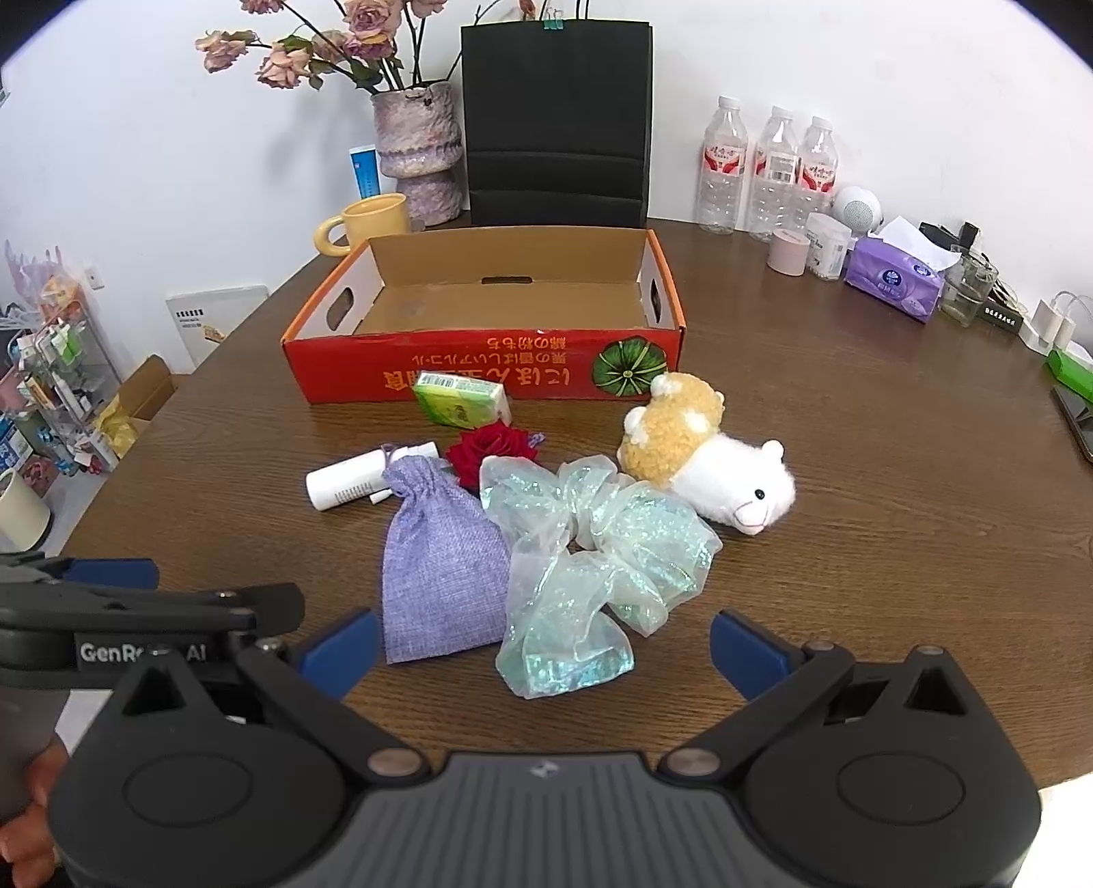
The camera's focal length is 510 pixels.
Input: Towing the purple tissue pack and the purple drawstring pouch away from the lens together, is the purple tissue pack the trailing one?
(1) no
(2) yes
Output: 1
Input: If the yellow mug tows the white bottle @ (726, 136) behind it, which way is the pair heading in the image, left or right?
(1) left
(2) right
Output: 1
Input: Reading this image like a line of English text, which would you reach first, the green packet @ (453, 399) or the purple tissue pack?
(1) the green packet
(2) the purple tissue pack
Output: 1
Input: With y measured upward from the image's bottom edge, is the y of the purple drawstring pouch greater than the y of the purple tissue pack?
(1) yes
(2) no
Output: 2
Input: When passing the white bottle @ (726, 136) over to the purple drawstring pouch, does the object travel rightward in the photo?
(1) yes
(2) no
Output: 2
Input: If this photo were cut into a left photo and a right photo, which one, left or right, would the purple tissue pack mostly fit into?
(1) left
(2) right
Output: 2
